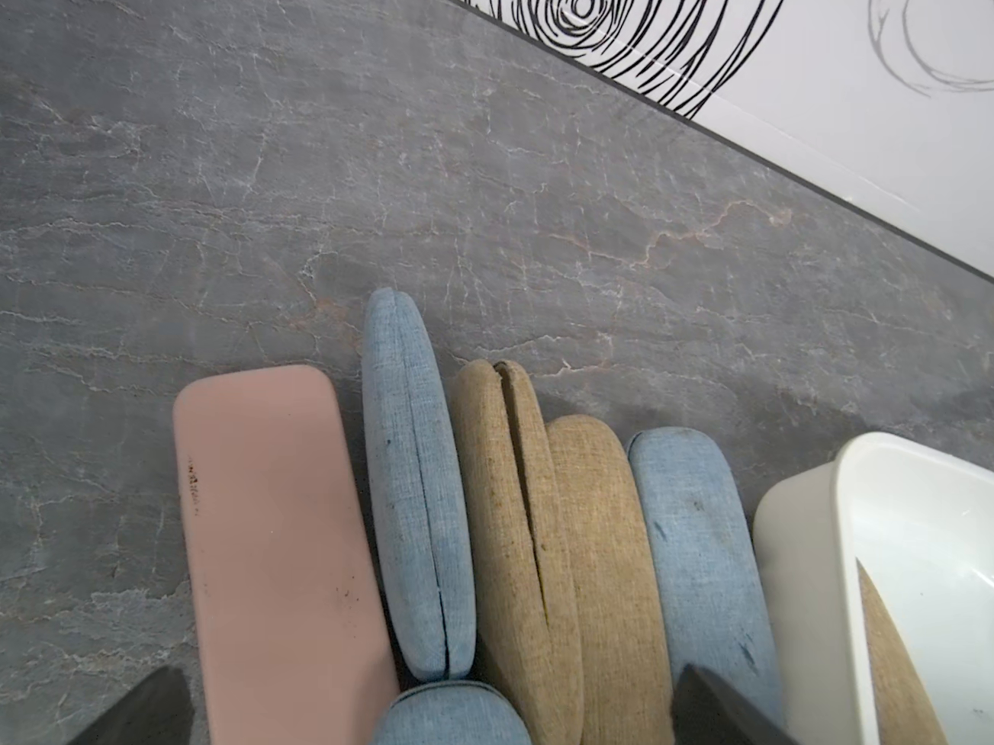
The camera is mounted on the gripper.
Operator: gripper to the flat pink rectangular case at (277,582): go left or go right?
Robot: Left
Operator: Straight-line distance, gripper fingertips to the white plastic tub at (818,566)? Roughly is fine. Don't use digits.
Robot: Two hundred fifty-six millimetres
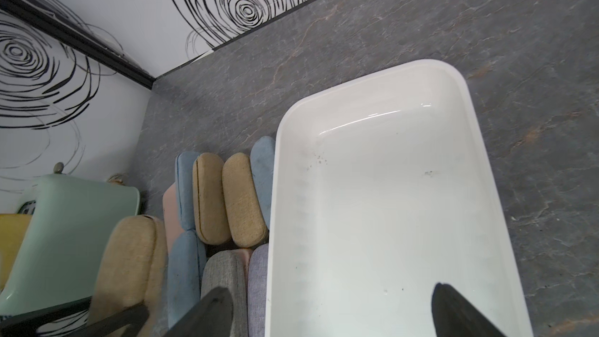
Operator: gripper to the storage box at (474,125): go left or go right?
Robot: Right
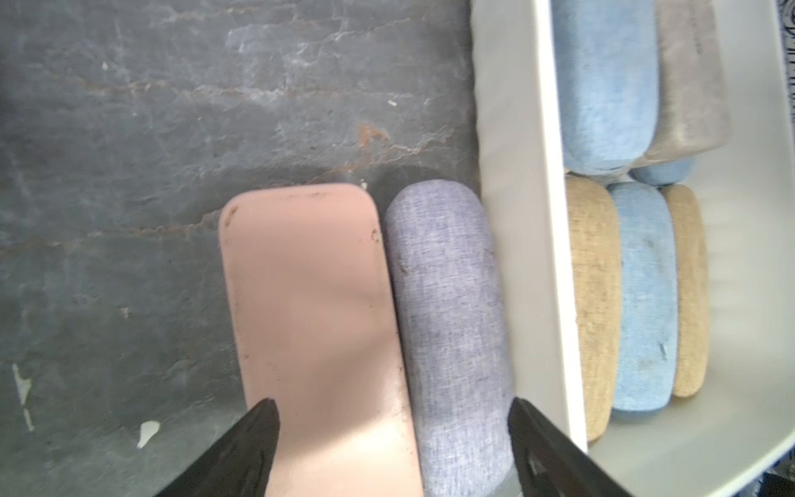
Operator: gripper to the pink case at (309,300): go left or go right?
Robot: Left
